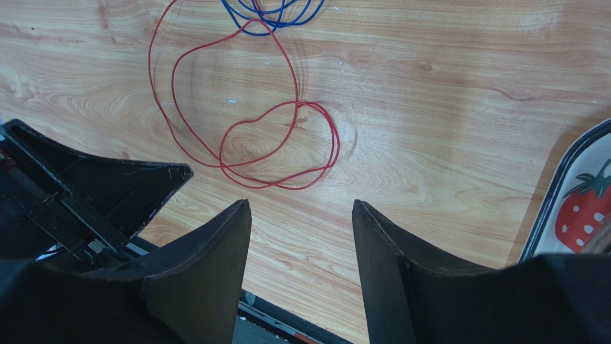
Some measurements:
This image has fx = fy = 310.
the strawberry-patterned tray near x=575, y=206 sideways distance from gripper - right by 17 cm
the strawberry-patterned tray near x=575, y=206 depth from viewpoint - 19 cm
